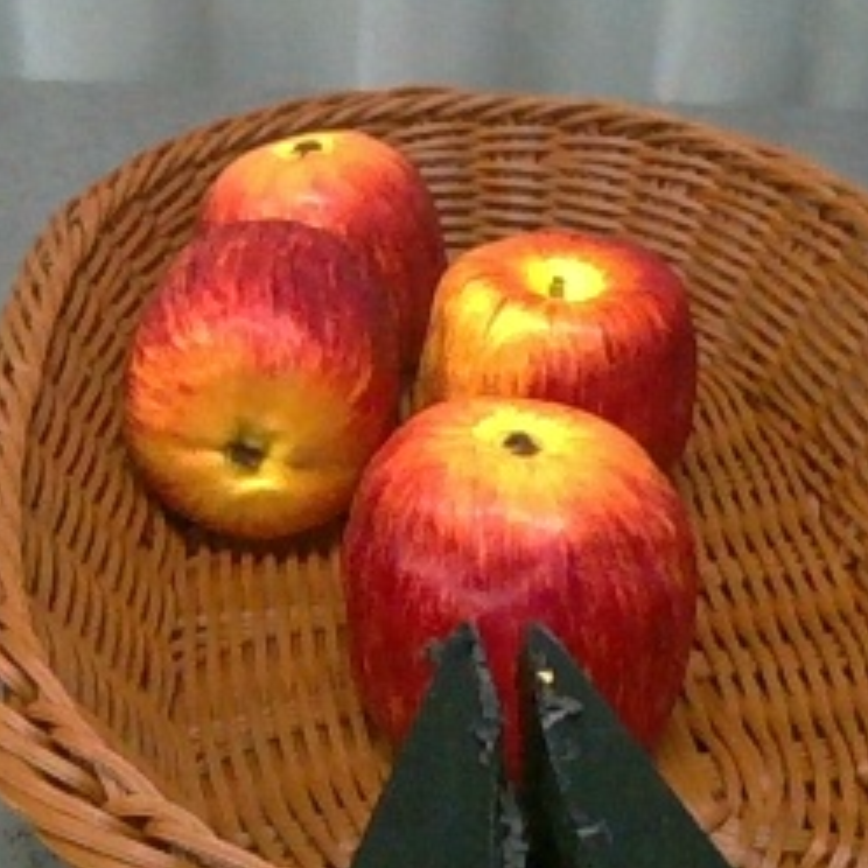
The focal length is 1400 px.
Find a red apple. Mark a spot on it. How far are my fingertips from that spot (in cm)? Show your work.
Where the fingertips would meet: pixel (467, 647), depth ≈ 10.2 cm
Red apple: pixel (505, 516), depth ≈ 24.8 cm
Ahead = object depth - fingertip depth = 24.8 - 10.2 = 14.6 cm
Right of the fingertips ≈ 1.9 cm
Down from the fingertips ≈ 0.8 cm
Distance = sqrt(ahead^2 + right^2 + down^2) = sqrt(14.6^2 + 1.9^2 + 0.8^2) = 14.7 cm
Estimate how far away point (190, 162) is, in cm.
41.3
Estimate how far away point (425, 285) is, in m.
0.367
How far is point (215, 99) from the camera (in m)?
0.652
